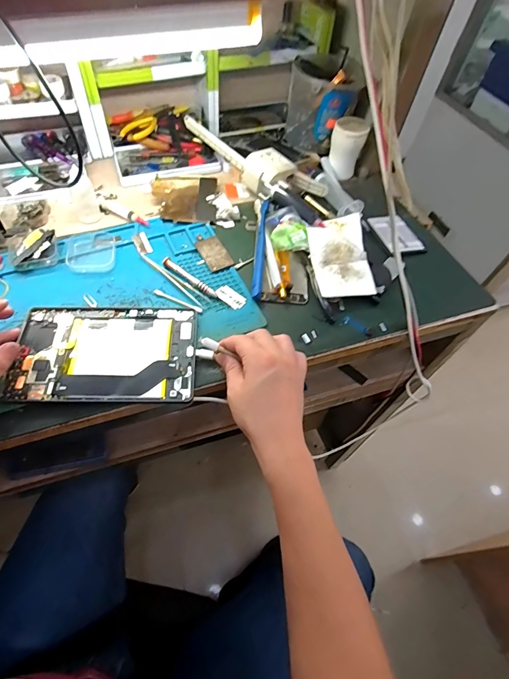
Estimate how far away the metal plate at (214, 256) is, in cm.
52.5
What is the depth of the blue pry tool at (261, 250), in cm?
52.3
